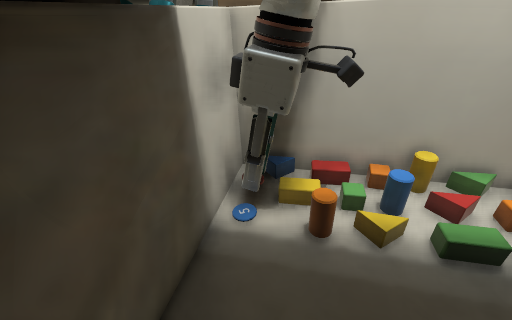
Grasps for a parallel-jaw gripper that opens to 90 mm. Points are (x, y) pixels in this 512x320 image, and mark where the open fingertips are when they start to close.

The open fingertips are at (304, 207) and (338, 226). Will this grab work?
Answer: Yes

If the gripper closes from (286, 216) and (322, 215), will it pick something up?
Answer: No

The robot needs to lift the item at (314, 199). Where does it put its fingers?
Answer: [[301, 210], [344, 218]]

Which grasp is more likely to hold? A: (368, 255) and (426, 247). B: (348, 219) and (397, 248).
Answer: B

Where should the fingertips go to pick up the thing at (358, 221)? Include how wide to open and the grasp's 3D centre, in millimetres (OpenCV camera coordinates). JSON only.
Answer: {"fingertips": [[358, 237], [413, 231]], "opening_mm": 70, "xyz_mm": [159, 92, 296]}

